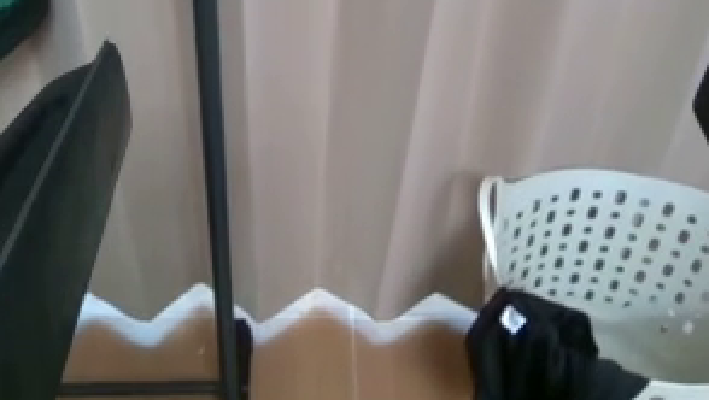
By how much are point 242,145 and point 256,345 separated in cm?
41.0

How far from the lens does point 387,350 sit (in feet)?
4.370

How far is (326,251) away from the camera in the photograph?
4.279 ft

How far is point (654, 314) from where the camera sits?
1291 millimetres

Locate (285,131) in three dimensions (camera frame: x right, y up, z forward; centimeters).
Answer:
(-9.4, 9.5, 107.0)

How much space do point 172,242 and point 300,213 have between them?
204 millimetres

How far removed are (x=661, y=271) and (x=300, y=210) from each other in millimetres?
574

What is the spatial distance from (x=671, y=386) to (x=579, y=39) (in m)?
0.420

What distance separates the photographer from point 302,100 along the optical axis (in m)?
1.058

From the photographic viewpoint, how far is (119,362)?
127.6 cm

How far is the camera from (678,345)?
1.262 meters

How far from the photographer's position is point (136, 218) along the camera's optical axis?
1138mm

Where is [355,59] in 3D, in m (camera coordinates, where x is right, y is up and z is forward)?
(0.001, 0.188, 1.037)

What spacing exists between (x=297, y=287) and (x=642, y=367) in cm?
56.3

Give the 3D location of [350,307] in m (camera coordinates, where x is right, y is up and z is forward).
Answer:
(-0.007, -0.177, 1.350)

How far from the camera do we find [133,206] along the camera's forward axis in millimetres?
1124

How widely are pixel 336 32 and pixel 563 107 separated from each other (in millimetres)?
321

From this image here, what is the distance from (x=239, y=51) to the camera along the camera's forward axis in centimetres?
94.9
